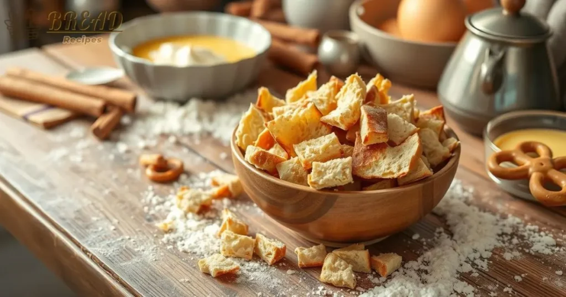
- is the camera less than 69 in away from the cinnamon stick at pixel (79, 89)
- Yes
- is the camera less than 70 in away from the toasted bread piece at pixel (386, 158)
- Yes
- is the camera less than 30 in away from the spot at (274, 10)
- No
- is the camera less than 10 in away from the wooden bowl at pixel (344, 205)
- No
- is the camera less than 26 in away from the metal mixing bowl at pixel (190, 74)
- No
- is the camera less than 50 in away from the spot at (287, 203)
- Yes
